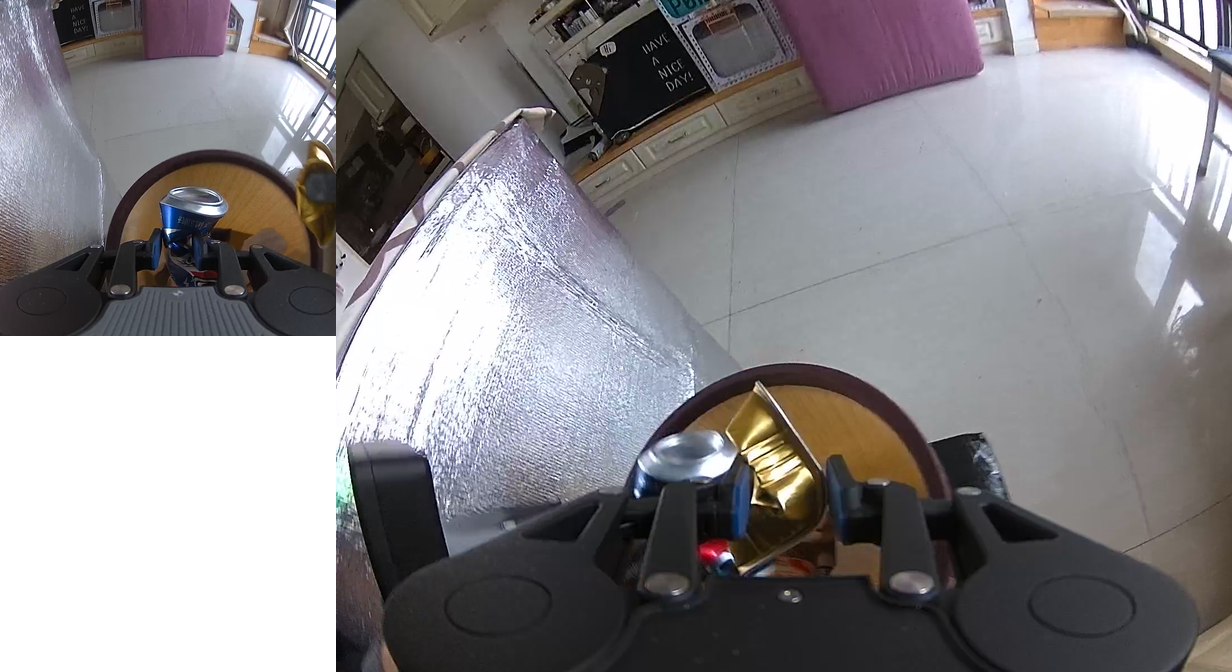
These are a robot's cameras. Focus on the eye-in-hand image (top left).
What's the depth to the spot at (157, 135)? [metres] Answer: 0.950 m from the camera.
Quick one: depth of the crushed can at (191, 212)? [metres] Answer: The camera is 0.123 m from the crushed can at (191, 212).
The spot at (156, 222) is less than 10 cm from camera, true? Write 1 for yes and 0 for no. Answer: 0
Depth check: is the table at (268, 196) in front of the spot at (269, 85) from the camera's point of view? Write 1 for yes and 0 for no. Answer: 1
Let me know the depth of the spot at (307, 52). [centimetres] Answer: About 159.9 cm from the camera.
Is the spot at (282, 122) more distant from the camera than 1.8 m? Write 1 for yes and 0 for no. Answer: 0
